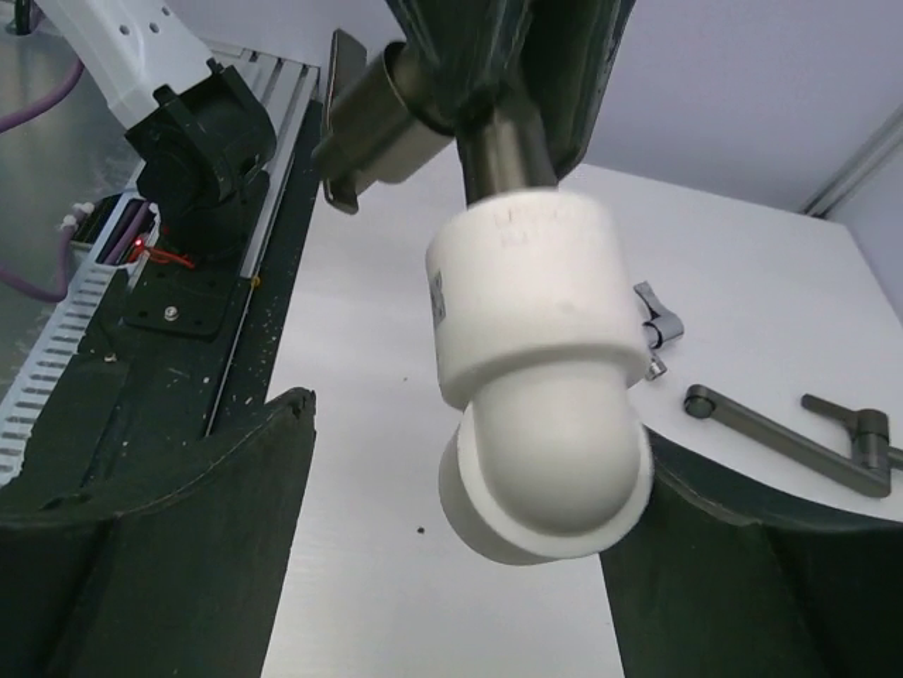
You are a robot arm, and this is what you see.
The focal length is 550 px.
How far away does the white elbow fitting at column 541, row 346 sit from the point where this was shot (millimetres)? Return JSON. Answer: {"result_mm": 79}
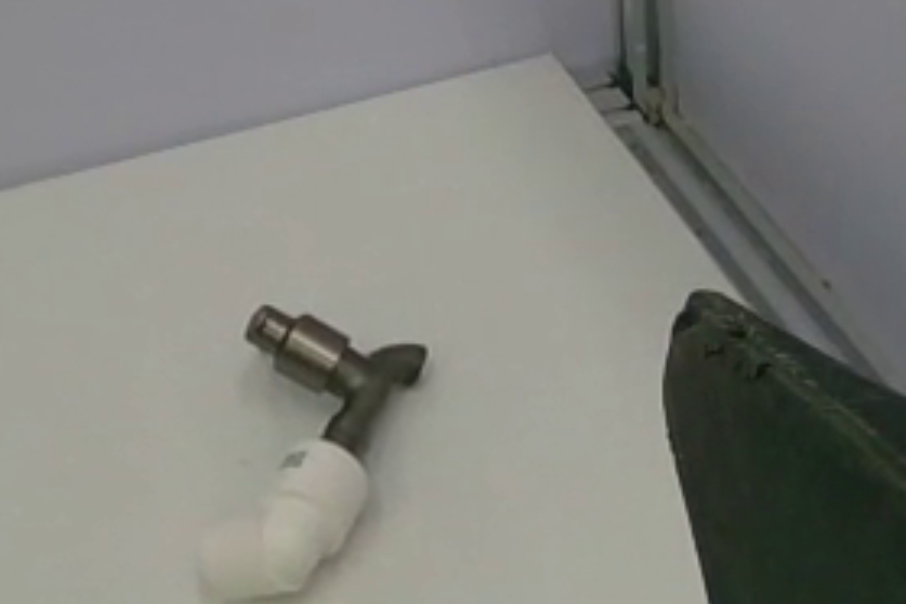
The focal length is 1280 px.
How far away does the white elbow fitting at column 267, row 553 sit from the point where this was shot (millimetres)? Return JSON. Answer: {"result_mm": 477}
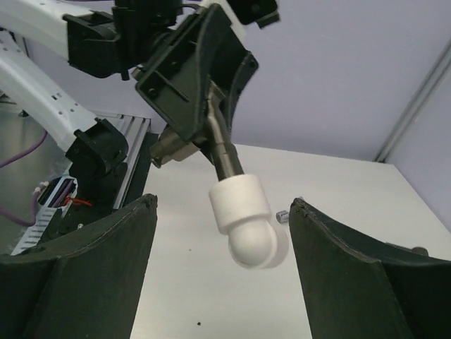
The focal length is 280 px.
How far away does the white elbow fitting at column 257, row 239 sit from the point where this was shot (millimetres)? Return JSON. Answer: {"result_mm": 161}
